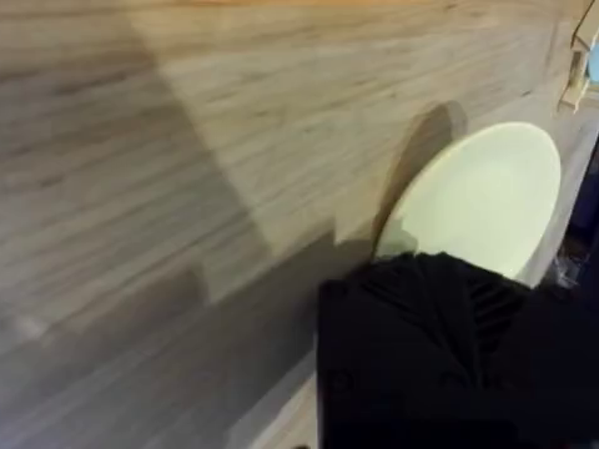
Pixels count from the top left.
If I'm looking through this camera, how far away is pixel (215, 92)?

~99 mm

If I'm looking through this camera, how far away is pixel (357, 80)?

~142 mm

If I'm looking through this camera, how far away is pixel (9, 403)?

~83 mm

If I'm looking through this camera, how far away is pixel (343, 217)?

~163 mm

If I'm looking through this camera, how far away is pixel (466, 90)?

~222 mm

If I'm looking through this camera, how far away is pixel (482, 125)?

~261 mm

